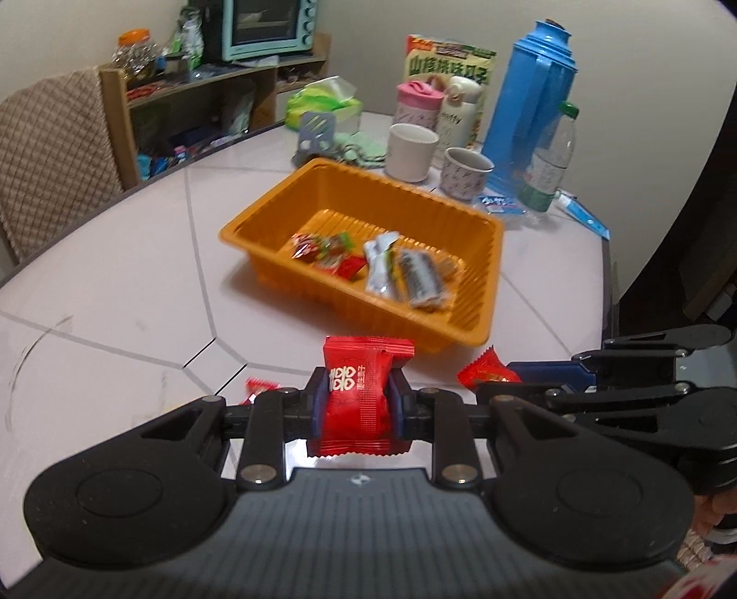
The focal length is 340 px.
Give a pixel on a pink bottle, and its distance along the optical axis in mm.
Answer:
(417,104), 567 mm

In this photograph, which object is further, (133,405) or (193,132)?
(193,132)

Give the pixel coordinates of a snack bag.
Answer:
[454,62]

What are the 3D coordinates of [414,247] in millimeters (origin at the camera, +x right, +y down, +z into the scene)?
(73, -58, 453)

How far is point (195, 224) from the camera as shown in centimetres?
43.3

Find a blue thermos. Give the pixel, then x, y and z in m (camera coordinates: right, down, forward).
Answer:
(529, 110), at (0.279, -0.297, 0.459)

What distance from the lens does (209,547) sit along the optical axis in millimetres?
39

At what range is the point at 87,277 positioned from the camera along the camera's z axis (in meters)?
0.34

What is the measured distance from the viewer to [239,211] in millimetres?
464

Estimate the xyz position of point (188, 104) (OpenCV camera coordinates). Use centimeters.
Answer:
(-72.2, -78.4, 116.3)

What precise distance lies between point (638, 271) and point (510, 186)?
90.7cm

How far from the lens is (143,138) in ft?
3.40

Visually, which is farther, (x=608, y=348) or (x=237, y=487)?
(x=608, y=348)

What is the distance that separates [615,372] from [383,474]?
158 mm

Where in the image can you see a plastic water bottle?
(550, 161)

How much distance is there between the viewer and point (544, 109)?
456mm

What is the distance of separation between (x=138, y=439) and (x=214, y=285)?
0.33 meters

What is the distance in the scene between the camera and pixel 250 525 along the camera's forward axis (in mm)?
45

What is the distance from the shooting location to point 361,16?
3.376 feet

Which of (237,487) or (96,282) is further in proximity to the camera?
(96,282)

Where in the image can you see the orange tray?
[474,295]

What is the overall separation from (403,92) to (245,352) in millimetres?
537
